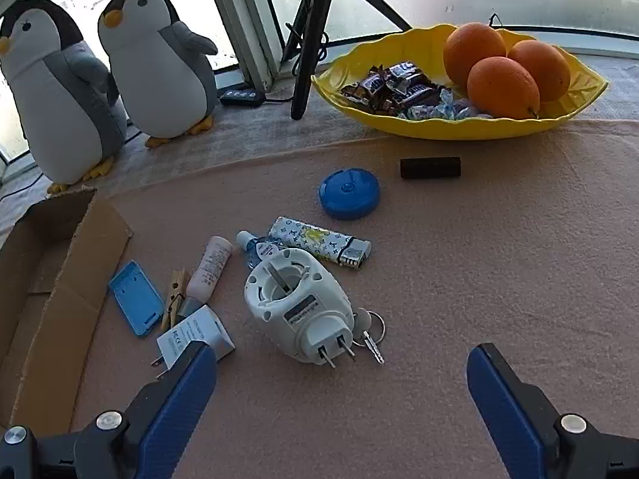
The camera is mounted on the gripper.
<question>If something is placed just right of the black bar in the picture, is it on the side of the black bar that faces the white plug-in adapter?</question>
<answer>no</answer>
<question>Which side of the photo, bottom or top, should a crop start from so that the patterned lighter disappears before the black bar?</question>
<answer>bottom</answer>
<question>Asked which side of the wooden clothespin the blue round disc is on, which answer would be a lie, right or left?</question>
<answer>left</answer>
<question>Moving the light-blue phone case at pixel (137, 298) the greatest distance sideways to touch a side border, which border, right or left, would it touch?</question>
<answer>right</answer>
<question>Would tapping the white tube from the right move it closer to the middle of the image?</question>
<answer>no</answer>
<question>If this photo were flipped top-to-bottom, would the white tube be to the right or left of the blue round disc?</question>
<answer>left</answer>
